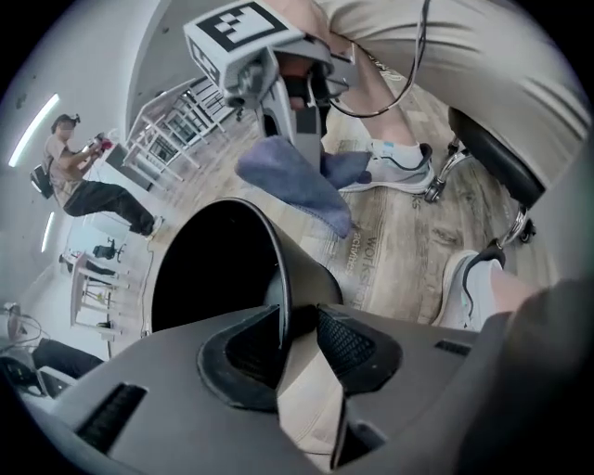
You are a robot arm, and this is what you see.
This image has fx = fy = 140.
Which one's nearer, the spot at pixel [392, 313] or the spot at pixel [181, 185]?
spot at pixel [392, 313]
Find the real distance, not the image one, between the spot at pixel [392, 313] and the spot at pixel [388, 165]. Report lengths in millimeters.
318
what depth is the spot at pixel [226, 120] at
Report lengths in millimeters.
1725
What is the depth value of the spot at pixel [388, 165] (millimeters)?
267
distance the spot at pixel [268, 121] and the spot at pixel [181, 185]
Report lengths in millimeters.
1677
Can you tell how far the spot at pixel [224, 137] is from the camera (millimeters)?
1230
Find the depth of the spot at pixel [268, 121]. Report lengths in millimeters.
127
